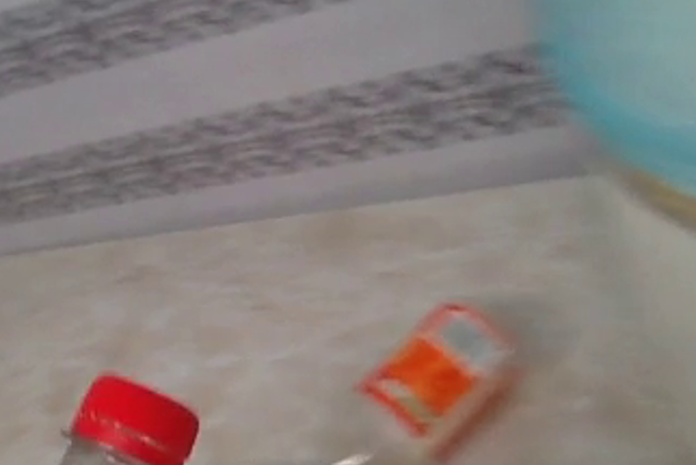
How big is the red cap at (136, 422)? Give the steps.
Actual size ≈ 2.9 cm
Edge pixels: (85, 398), (191, 448)
Size in the image = sqrt((191 - 85)^2 + (448 - 398)^2) = 117 px
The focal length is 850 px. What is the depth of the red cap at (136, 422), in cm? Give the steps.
Distance = focal length * actual size / size in the image = 850 * 2.9 / 117 = 21.1 cm
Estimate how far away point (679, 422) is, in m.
0.42
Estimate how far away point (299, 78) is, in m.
0.66
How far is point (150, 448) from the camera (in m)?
0.21
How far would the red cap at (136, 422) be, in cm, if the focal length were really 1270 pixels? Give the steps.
Distance = focal length * actual size / size in the image = 1270 * 2.9 / 117 = 31.5 cm
